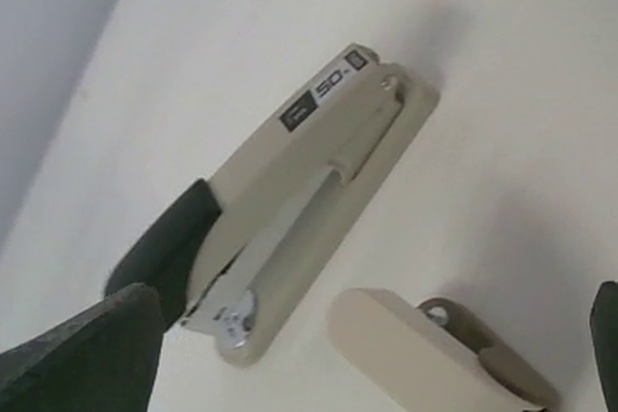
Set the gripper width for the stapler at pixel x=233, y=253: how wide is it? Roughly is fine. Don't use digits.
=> two inches
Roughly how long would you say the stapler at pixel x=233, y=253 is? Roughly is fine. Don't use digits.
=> five inches
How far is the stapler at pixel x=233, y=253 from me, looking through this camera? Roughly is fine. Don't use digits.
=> eleven inches
